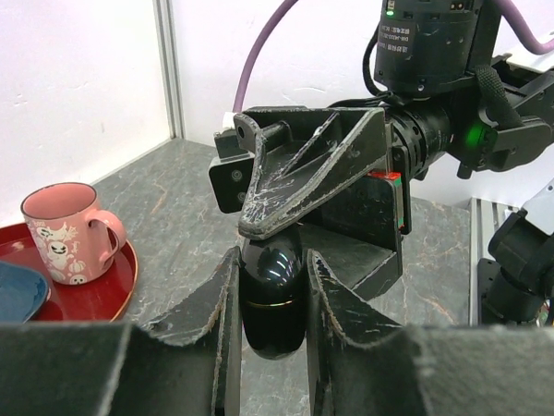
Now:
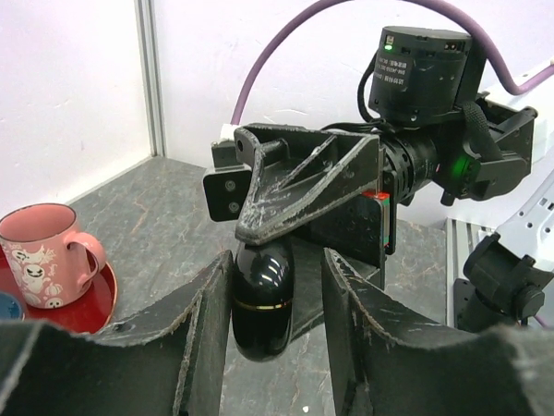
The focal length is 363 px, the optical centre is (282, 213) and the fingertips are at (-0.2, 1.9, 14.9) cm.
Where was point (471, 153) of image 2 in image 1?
[487, 122]
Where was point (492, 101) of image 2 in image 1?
[514, 63]
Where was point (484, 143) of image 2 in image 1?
[501, 110]
